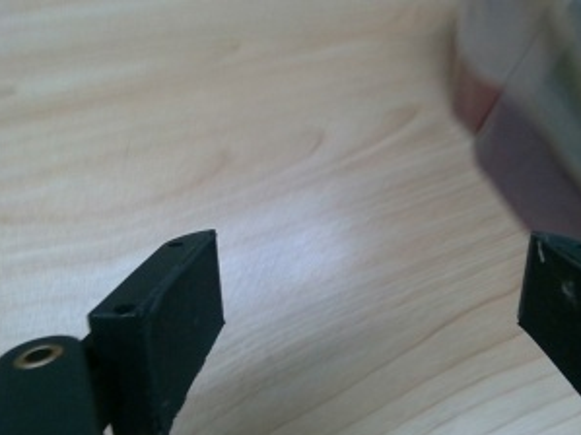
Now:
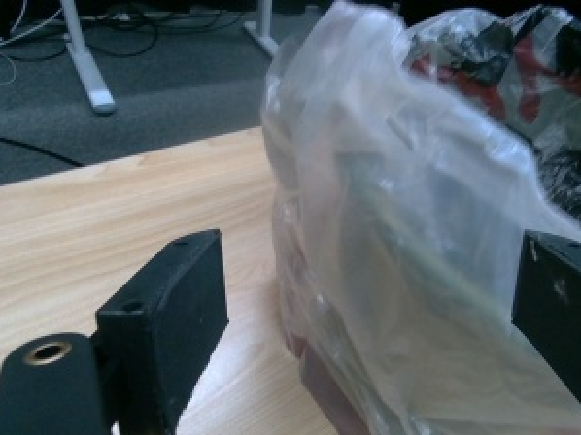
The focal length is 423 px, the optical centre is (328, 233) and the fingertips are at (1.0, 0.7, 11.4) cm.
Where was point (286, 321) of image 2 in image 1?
[471, 58]
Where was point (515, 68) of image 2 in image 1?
out of view
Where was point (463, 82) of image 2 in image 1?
out of view
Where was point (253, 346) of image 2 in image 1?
[398, 111]
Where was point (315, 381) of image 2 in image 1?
[504, 163]
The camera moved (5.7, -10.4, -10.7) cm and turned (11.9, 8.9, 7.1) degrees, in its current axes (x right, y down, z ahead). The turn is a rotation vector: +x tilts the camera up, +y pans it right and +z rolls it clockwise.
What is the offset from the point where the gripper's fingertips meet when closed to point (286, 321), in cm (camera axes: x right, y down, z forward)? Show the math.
Same point in image 1: (471, 58)
Lens distortion: small
With the camera's turn undone = (471, 58) rotated by (-11.9, -8.9, -7.1) degrees = (379, 147)
Shift in y = 147 − 321 = -174 px
Pixels from centre = 147 − 233 = -86 px
Depth = (focal length × move down − pixels from centre × move ahead) ÷ shift = (423 × (-10.4) − (-86) × (-10.7)) ÷ (-174) = (-4399.2 − 920.2) ÷ (-174) = -5319.4 ÷ (-174) = 30.6 cm
Right of the camera = (x − centre x) × depth ÷ focal length = (286 − 328) × 30.6 ÷ 423 = -3.0 cm
Down from the camera = (y − centre y) × depth ÷ focal length = (321 − 233) × 30.6 ÷ 423 = 6.4 cm
Offset = (right, down, depth) − fingertips = (-3.0, 6.4, 30.6) − (1.0, 0.7, 11.4) = (-4.0, 5.7, 19.2) cm
Between the fingers? no
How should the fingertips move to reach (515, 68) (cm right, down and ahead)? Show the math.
Same point in image 1: out of view, so can't triangulate
Estimated depth ≈ 23.8 cm
Right of the camera = (x − centre x) × depth ÷ focal length = (515 − 328) × 23.8 ÷ 423 = 10.5 cm
Down from the camera = (y − centre y) × depth ÷ focal length = (68 − 233) × 23.8 ÷ 423 = -9.3 cm
Offset = (right, down, depth) − fingertips = (10.5, -9.3, 23.8) − (1.0, 0.7, 11.4) = (9.5, -10.0, 12.4) cm
Between the fingers? no
